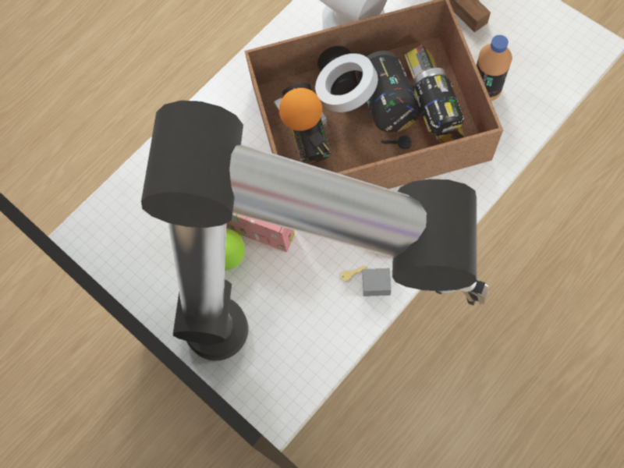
which nearer the spot at column 80, row 98 or the charger at column 317, row 140	The charger at column 317, row 140.
the spot at column 118, row 37 camera depth	2.57 meters.
farther one between the jar at column 437, row 101 and the spot at column 203, row 79	The spot at column 203, row 79.
spatial distance the spot at column 80, row 98 to the jar at column 437, row 101	1.53 meters.
the spot at column 281, row 257 depth	1.40 meters.
